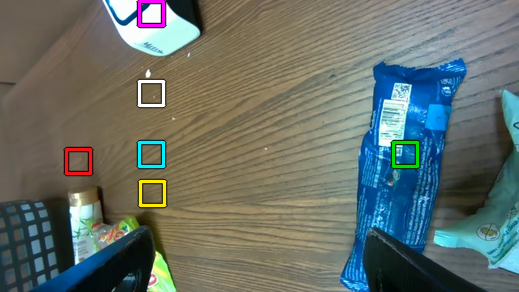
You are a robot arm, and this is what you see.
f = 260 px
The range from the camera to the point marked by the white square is 393 millimetres.
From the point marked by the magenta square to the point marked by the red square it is 419 millimetres.
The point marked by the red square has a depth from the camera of 555 millimetres.
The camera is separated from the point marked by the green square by 192 millimetres.
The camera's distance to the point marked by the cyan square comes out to 407 millimetres.
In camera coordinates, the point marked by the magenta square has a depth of 284 millimetres.
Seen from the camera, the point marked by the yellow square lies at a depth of 417 millimetres.
